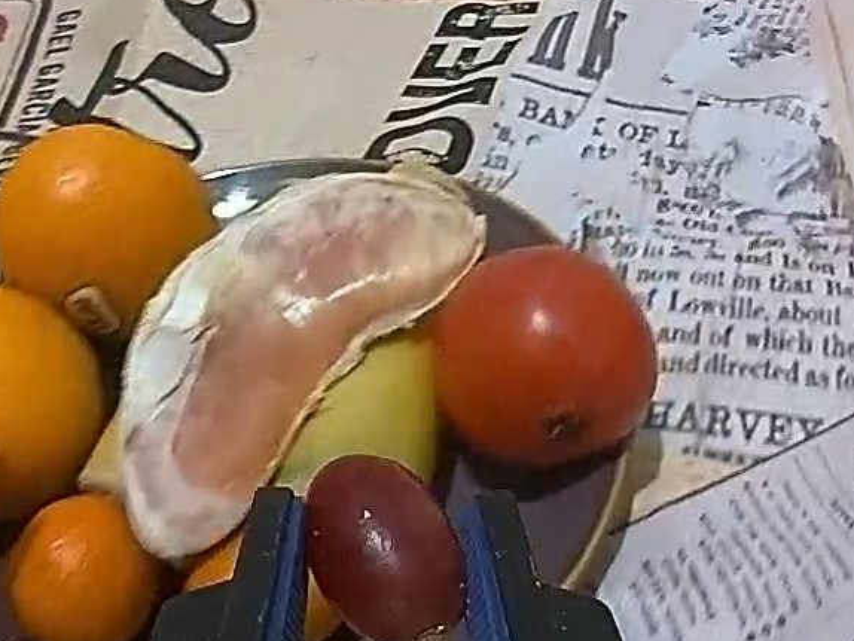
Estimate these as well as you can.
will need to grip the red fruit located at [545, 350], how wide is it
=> 0.048 m
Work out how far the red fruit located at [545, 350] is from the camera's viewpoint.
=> 0.189 m
